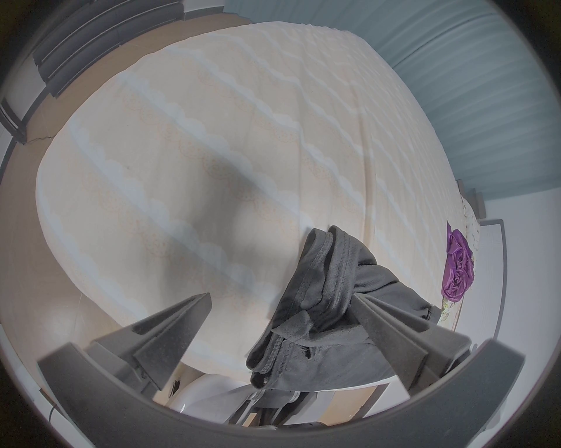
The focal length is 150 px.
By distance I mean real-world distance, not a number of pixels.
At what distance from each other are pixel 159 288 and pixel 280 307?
0.329 ft

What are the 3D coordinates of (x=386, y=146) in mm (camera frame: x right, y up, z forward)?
(206, 149, 235)

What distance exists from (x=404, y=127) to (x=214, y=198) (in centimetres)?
52.0

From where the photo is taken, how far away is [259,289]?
0.124 metres

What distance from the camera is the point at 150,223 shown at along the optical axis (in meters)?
0.094

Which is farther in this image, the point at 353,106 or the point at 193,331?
the point at 353,106

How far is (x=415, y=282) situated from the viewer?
244 mm

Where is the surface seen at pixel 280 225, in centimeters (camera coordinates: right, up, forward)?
(0.1, -0.1, 13.6)

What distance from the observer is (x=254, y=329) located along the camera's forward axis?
0.388 feet

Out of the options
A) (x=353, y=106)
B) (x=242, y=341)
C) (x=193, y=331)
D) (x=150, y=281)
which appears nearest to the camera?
(x=193, y=331)

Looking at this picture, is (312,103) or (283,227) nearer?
(283,227)

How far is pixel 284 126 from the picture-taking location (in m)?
0.149

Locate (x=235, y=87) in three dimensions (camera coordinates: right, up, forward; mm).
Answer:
(-50, 154, 131)

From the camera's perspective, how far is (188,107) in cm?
11.0

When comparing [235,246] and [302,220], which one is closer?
[235,246]

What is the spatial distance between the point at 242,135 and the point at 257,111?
40 millimetres

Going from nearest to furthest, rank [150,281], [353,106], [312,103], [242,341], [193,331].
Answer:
[193,331] → [150,281] → [242,341] → [312,103] → [353,106]

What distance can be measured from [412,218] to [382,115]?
24.0cm

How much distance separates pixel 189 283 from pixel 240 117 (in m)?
0.159

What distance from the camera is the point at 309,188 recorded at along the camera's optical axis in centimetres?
15.3

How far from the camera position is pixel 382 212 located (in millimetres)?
204

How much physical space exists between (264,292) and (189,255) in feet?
0.227

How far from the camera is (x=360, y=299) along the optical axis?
82 millimetres
